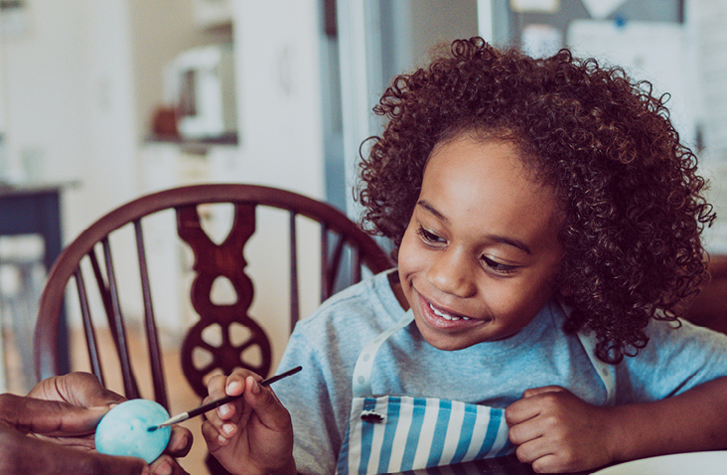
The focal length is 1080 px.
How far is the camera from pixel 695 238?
4.39 feet

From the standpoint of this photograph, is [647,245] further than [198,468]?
No

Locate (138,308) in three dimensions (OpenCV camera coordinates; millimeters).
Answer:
(-1196, 377, 5665)

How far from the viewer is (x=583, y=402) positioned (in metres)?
1.13

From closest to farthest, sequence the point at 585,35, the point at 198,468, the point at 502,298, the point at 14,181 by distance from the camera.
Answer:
1. the point at 502,298
2. the point at 585,35
3. the point at 198,468
4. the point at 14,181

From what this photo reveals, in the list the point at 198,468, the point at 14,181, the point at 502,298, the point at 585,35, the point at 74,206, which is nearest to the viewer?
the point at 502,298

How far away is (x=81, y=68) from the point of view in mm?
6242

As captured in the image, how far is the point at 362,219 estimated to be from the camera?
158cm

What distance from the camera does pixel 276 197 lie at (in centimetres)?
147

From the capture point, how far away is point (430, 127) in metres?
1.36

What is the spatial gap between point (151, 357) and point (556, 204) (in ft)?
1.88

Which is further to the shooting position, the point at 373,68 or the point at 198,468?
the point at 198,468

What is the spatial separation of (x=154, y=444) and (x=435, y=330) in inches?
15.9

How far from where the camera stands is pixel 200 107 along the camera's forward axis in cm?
464

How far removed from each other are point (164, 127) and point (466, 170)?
13.8 feet

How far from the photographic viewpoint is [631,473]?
0.87 meters

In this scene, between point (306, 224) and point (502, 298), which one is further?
point (306, 224)

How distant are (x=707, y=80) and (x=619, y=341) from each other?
1.44 meters

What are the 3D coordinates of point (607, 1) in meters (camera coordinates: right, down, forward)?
(0.54, -0.52, 2.45)

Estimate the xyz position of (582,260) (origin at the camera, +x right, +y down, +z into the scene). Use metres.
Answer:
(0.25, 0.03, 1.26)

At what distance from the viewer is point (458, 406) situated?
3.76 feet

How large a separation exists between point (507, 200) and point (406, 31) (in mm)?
1464

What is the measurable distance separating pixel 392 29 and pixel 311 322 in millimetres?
1447
